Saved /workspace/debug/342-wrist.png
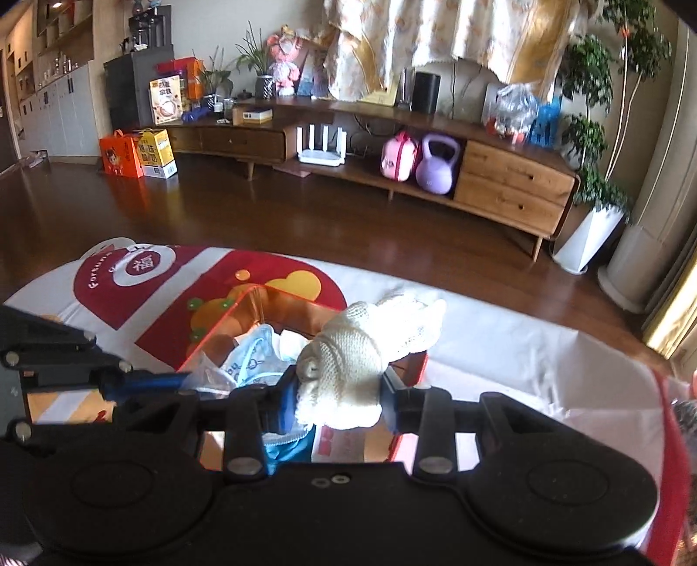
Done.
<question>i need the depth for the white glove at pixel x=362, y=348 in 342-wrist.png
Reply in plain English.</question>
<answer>The white glove at pixel x=362, y=348 in 342-wrist.png is at a depth of 12.5 cm.</answer>
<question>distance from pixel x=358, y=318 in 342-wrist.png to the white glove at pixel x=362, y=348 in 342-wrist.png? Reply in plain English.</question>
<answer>Between pixel x=358, y=318 in 342-wrist.png and the white glove at pixel x=362, y=348 in 342-wrist.png, the distance is 1.5 cm.</answer>
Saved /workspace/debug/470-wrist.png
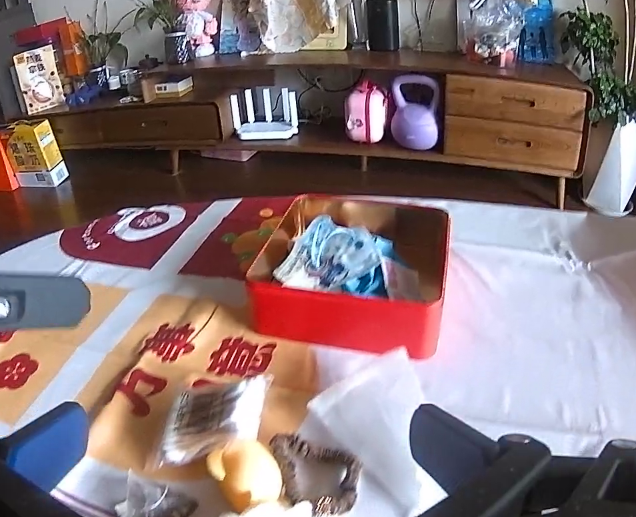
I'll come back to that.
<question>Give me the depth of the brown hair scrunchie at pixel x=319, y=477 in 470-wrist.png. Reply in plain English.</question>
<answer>The depth at the brown hair scrunchie at pixel x=319, y=477 in 470-wrist.png is 33.0 cm.</answer>
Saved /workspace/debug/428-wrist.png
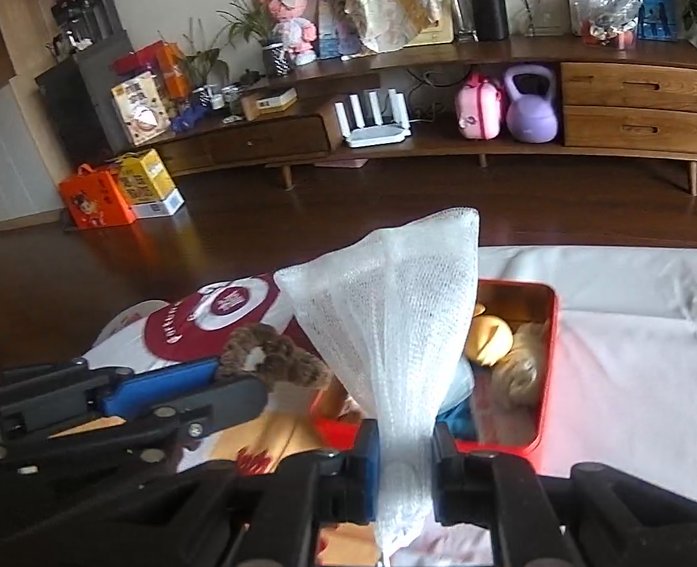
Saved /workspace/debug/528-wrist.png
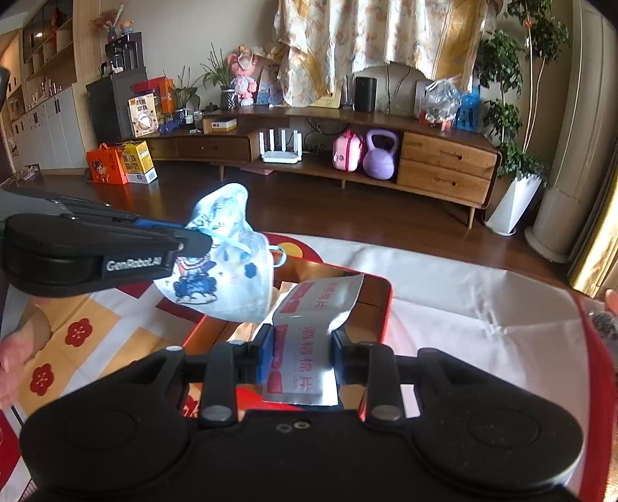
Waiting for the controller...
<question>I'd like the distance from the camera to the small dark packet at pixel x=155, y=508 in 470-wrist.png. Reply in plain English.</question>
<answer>In camera coordinates, the small dark packet at pixel x=155, y=508 in 470-wrist.png has a depth of 29.5 cm.</answer>
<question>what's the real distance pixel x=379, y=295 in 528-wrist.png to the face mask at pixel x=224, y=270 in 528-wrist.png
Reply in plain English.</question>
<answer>The straight-line distance between pixel x=379, y=295 in 528-wrist.png and the face mask at pixel x=224, y=270 in 528-wrist.png is 21.3 cm.</answer>
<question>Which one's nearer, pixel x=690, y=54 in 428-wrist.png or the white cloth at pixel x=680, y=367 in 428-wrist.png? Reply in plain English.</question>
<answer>From the camera's viewpoint, the closer of pixel x=690, y=54 in 428-wrist.png and the white cloth at pixel x=680, y=367 in 428-wrist.png is the white cloth at pixel x=680, y=367 in 428-wrist.png.</answer>
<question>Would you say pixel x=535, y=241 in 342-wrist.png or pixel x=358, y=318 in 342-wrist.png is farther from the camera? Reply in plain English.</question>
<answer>Measured from the camera, the farther of pixel x=535, y=241 in 342-wrist.png and pixel x=358, y=318 in 342-wrist.png is pixel x=535, y=241 in 342-wrist.png.</answer>
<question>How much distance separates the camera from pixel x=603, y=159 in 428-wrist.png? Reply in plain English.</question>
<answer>Measured from the camera, pixel x=603, y=159 in 428-wrist.png is 162.3 cm away.</answer>
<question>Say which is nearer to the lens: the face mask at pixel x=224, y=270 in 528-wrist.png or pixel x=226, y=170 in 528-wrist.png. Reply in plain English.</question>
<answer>Measured from the camera, the closer of the face mask at pixel x=224, y=270 in 528-wrist.png and pixel x=226, y=170 in 528-wrist.png is the face mask at pixel x=224, y=270 in 528-wrist.png.</answer>
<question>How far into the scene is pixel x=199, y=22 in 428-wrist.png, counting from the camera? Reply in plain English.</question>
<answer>From where the picture was taken, pixel x=199, y=22 in 428-wrist.png is about 199.2 cm away.</answer>
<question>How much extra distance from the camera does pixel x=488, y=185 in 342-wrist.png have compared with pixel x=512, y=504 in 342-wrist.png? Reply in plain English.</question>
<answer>From the camera, pixel x=488, y=185 in 342-wrist.png is more distant than pixel x=512, y=504 in 342-wrist.png by 117.9 cm.</answer>
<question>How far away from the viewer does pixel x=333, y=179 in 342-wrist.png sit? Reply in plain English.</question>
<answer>The z-distance from the camera to pixel x=333, y=179 in 342-wrist.png is 176.1 cm.</answer>
